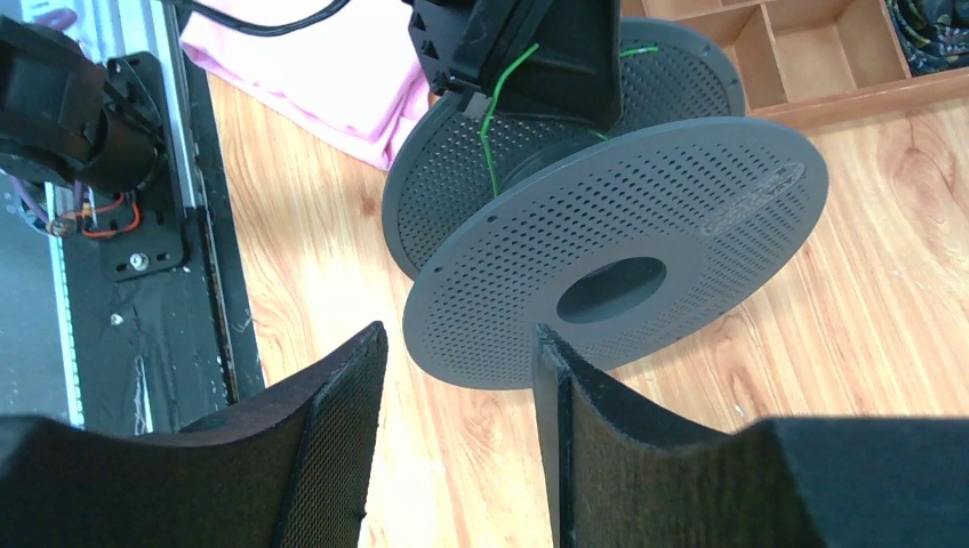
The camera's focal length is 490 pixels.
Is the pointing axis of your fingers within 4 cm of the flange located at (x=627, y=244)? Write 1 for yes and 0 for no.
0
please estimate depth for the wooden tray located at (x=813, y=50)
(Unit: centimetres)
40
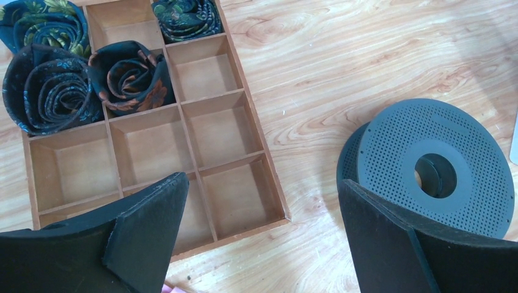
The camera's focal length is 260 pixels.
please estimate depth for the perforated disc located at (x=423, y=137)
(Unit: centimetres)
33
